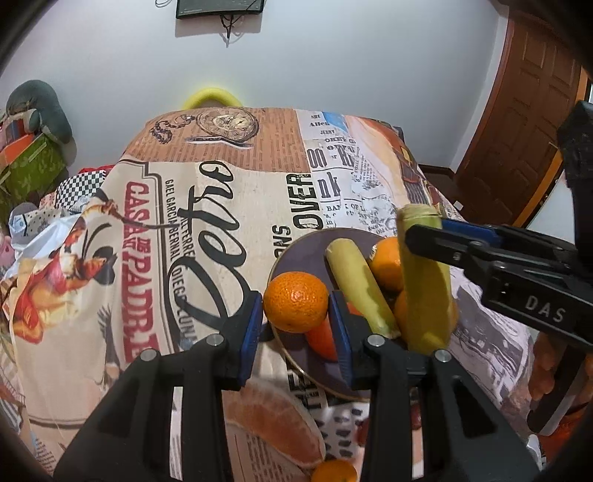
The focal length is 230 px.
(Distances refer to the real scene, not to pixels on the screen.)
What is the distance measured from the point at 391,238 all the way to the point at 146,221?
30.2 cm

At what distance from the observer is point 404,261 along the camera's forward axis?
14.3cm

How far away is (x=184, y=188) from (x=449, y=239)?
316 mm

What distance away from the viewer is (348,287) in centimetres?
20.4

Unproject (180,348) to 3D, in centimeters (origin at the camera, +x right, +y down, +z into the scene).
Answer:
(-10.1, 9.5, 16.2)

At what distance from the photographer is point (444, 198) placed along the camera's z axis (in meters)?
0.411

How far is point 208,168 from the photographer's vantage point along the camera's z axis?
318mm

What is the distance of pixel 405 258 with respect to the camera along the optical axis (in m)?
0.142

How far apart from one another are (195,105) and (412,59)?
1322mm

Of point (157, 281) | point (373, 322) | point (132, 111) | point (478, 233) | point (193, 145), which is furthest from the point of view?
point (132, 111)

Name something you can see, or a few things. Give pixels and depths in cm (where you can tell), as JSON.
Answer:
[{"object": "orange", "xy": [295, 302], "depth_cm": 10.8}, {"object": "tablecloth", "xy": [167, 241], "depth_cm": 23.9}, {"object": "dark round plate", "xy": [297, 245], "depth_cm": 24.1}, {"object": "yellow-green corn cob", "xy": [356, 286], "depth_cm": 20.1}, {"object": "wooden door", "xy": [519, 130]}]

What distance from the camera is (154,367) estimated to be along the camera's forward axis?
56 mm

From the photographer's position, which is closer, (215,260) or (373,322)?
(373,322)

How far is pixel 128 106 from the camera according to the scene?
2.580 feet

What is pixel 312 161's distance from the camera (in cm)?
39.2

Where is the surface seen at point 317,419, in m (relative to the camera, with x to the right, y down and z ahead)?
(0.016, 0.146, 0.142)

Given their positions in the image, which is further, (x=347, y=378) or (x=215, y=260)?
(x=215, y=260)

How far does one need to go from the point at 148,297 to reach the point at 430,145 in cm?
204.6
